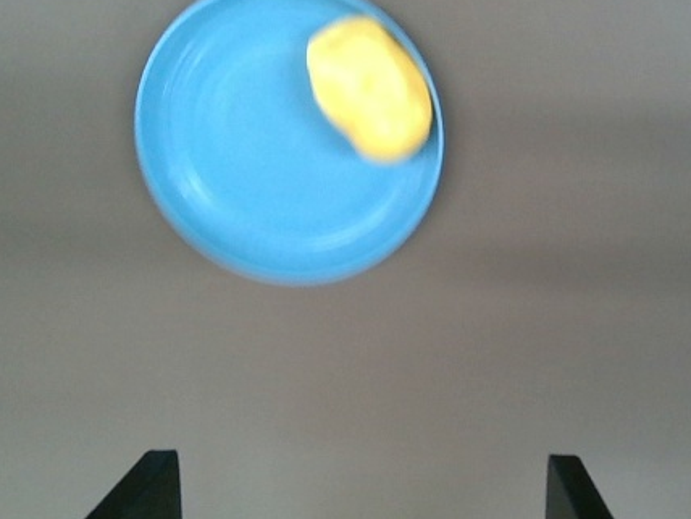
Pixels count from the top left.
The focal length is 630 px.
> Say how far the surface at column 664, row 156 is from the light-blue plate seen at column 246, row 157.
Straight line: 29.3 cm.
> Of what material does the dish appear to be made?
It appears to be plastic.
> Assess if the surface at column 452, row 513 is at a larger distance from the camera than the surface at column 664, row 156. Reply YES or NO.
YES
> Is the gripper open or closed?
The gripper is open.
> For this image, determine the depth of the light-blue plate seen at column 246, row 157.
Approximately 43.7 cm.
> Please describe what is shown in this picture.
A lumpy yellow object rests on a round blue plate on a plain greyish surface, with two dark gripper fingers visible at the bottom edge.
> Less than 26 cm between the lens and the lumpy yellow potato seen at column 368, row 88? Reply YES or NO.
NO
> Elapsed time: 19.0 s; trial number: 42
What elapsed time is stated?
19.0 s
